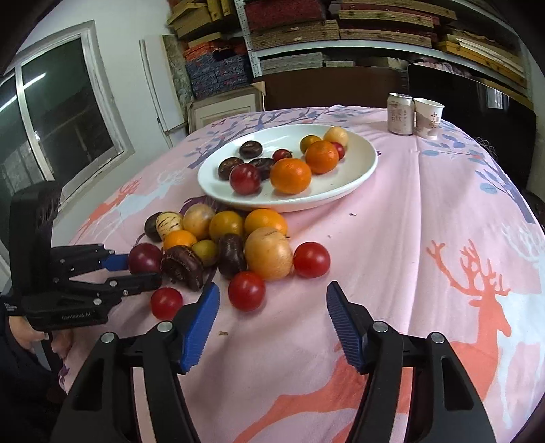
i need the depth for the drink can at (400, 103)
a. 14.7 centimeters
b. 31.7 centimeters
b. 31.7 centimeters
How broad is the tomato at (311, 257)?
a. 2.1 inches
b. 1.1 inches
b. 1.1 inches
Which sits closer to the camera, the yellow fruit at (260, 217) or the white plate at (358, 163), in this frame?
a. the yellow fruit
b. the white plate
a. the yellow fruit
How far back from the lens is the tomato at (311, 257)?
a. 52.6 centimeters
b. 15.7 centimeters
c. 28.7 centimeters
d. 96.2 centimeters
b. 15.7 centimeters
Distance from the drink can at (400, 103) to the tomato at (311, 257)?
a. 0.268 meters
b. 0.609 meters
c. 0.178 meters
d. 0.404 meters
d. 0.404 meters
